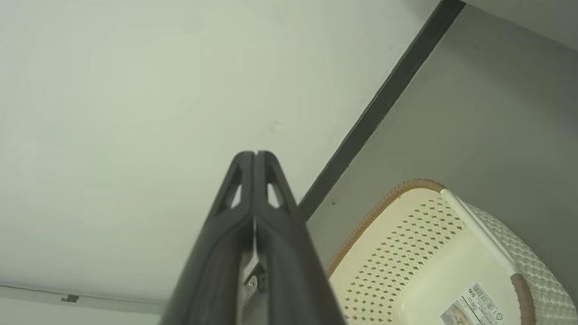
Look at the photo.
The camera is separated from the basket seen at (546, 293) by 347 mm.
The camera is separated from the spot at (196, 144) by 705 mm.
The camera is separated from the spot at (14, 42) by 507 mm.
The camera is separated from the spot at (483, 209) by 526 mm.
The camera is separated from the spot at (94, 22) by 520 mm.
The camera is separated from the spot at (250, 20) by 573 mm.
